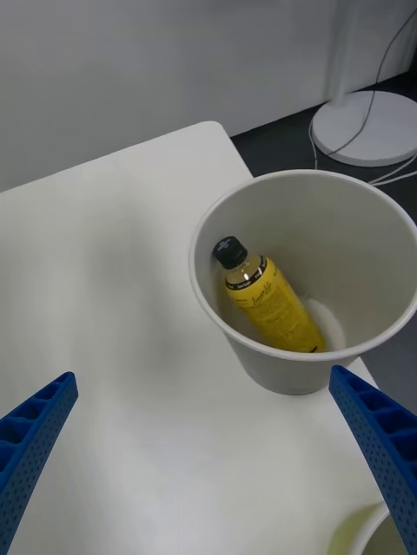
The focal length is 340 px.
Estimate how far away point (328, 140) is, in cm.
176.5
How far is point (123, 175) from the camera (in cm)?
77.8
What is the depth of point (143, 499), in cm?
42.7
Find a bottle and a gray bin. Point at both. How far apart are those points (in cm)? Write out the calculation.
Bottle: pixel (270, 303), depth ≈ 38.2 cm
Gray bin: pixel (287, 368), depth ≈ 29.7 cm
Gap in the image plane ≈ 5.1 cm
Depth gap = 38.2 - 29.7 = 8.5 cm
Distance = sqrt(gap in the image plane^2 + depth gap^2) = sqrt(5.1^2 + 8.5^2) = 9.9 cm
